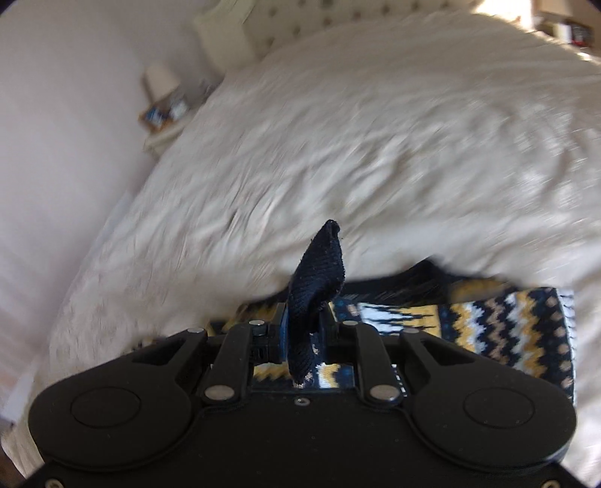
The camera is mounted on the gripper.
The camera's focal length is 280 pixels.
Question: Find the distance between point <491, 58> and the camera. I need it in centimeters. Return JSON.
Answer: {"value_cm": 62}

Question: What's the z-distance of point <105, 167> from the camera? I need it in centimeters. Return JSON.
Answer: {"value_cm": 130}

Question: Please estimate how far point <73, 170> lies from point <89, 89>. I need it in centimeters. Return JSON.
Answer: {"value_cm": 53}

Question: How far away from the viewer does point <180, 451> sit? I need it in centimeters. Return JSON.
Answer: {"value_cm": 4}

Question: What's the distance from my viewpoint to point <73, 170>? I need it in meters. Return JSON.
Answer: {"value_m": 1.09}

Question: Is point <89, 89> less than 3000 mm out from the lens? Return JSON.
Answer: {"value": true}

